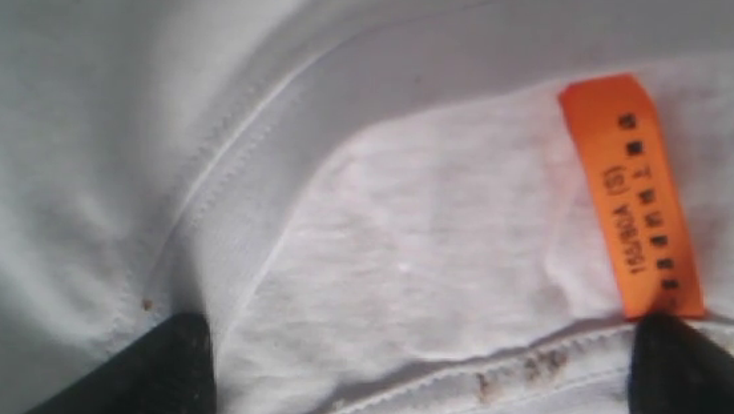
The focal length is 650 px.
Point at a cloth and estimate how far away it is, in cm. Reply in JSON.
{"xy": [212, 45], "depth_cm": 10.6}
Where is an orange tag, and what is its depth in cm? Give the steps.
Position in the image: (611, 112)
Edges: (597, 213), (675, 188)
Apparent span = sqrt((675 - 597)**2 + (213 - 188)**2) = 82 px
Real span ~ 1.3 cm
Depth = focal length * real span / apparent span = 650 * 1.3 / 82 = 10.3 cm
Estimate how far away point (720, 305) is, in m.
0.115
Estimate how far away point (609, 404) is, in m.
0.125
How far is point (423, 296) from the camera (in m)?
0.119
